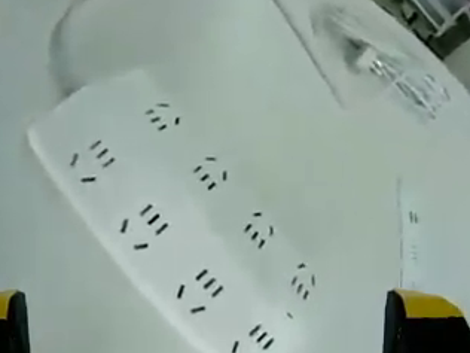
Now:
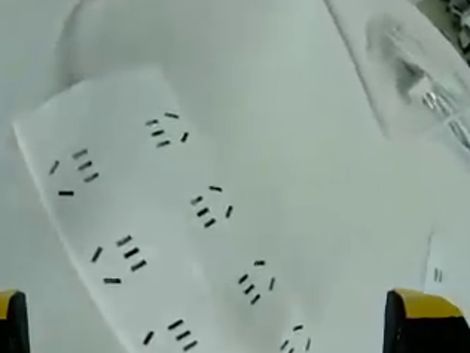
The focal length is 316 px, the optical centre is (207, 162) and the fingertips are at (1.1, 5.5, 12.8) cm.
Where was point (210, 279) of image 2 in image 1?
[220, 231]
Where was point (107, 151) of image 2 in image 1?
[118, 139]
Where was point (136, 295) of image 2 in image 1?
[162, 255]
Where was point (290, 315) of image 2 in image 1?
[293, 255]
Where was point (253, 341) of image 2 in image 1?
[266, 280]
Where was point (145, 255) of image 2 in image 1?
[165, 219]
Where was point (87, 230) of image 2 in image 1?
[111, 206]
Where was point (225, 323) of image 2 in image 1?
[240, 267]
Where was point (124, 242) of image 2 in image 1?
[146, 211]
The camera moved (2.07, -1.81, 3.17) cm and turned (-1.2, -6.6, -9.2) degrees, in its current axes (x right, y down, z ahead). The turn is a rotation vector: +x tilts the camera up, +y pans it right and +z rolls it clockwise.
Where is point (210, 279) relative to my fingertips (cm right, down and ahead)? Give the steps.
Match in image 1: (220, 231)
Lens distortion: too large to triangulate
Estimated depth ≈ 14.4 cm
Right of the camera ≈ 0.1 cm
Down from the camera ≈ 5.6 cm
Offset = (right, down, depth) - fingertips = (0.1, 5.6, 14.4) - (1.1, 5.5, 12.8) = (-1.0, 0.1, 1.6) cm
Would closing now pinch that exact spot? no
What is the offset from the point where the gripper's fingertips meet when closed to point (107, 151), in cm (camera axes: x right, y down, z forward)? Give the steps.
Match in image 1: (118, 139)
Lens distortion: small
Without the rotation = (118, 139) rotated by (1.2, 6.6, 9.2) degrees = (161, 122)
Shift in x = 161 - 107 = 54 px
Pixels from centre = 161 - 207 = -46 px
Depth = (focal length * move right - pixels from centre * move ahead) / shift = (316 * 2.07 - (-46) * 3.17) / 54 = (654.12 - (-145.82)) / 54 = 799.94 / 54 = 14.8 cm
Right of the camera = (x - centre x) * depth / focal length = (107 - 207) * 14.8 / 316 = -4.7 cm
Down from the camera = (y - centre y) * depth / focal length = (151 - 162) * 14.8 / 316 = -0.5 cm
Offset = (right, down, depth) - fingertips = (-4.7, -0.5, 14.8) - (1.1, 5.5, 12.8) = (-5.8, -6.0, 2.0) cm
Would closing now pinch that exact spot? no
